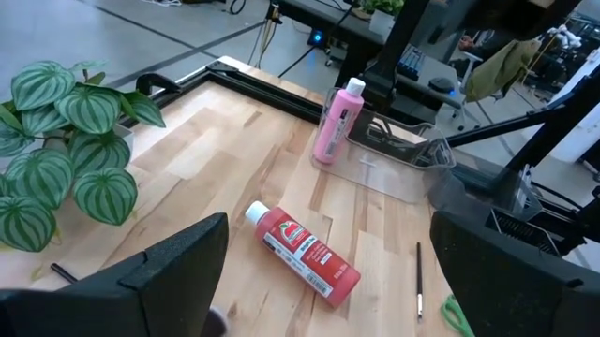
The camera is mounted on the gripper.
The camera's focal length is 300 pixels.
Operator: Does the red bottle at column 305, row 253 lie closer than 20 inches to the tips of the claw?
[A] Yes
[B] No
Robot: [A]
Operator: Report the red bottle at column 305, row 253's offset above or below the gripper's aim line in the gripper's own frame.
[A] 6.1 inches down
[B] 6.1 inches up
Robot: [A]
